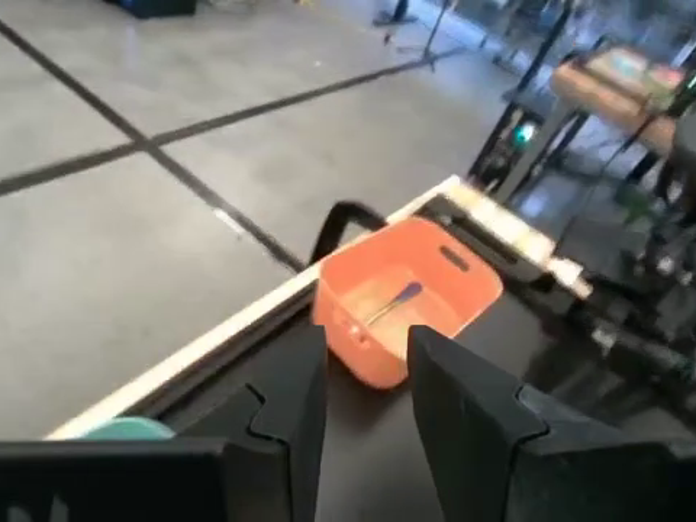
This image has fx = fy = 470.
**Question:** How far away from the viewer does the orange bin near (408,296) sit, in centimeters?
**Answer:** The orange bin near (408,296) sits about 59.0 centimeters away.

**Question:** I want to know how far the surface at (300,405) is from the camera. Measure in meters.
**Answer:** 0.067 meters from the camera.

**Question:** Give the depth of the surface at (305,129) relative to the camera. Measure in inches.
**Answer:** 97.0 inches or so.

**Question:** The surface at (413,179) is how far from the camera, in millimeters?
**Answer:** It's about 2459 millimeters away.

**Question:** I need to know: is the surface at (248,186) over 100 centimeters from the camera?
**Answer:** yes

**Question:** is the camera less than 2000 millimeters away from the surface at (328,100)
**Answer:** no

